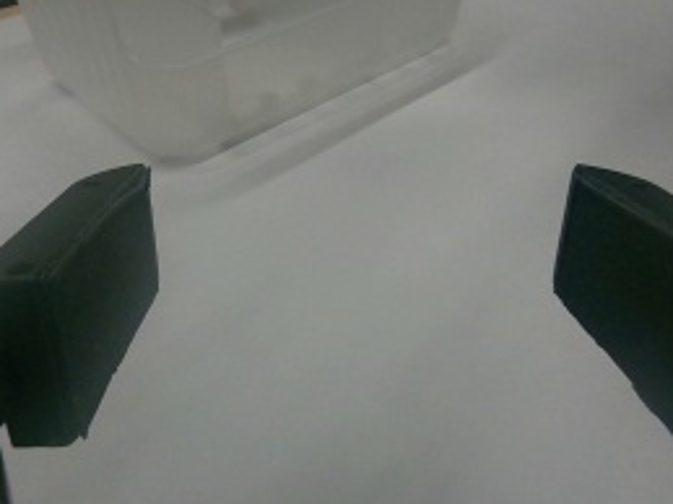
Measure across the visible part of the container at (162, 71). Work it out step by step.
True span ~ 23.7 cm
Edge pixels: (32, 33), (450, 33)
Span in pixels = 450 - 32 = 418 px
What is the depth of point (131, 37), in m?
0.224
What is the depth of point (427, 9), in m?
0.321
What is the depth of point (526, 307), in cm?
19.2
